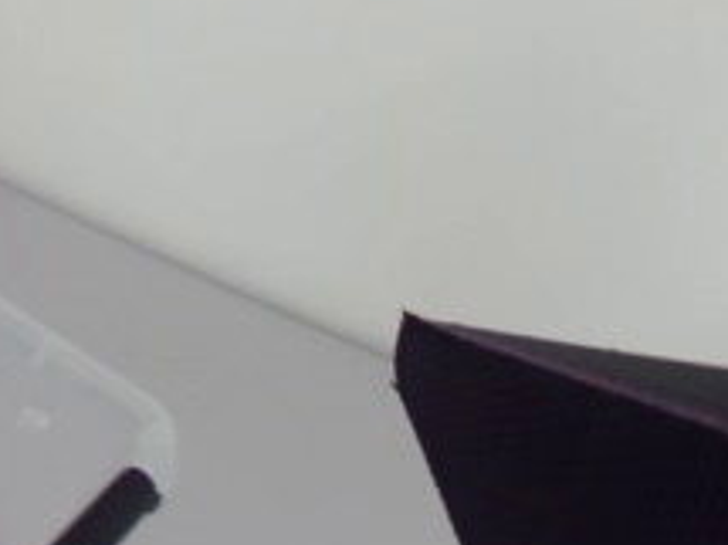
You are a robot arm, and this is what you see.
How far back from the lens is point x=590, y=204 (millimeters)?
681
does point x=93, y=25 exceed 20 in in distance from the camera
Yes.
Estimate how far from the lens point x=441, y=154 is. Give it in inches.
26.3
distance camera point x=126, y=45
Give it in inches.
25.1
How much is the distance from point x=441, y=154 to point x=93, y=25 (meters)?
0.332
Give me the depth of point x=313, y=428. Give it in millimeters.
614
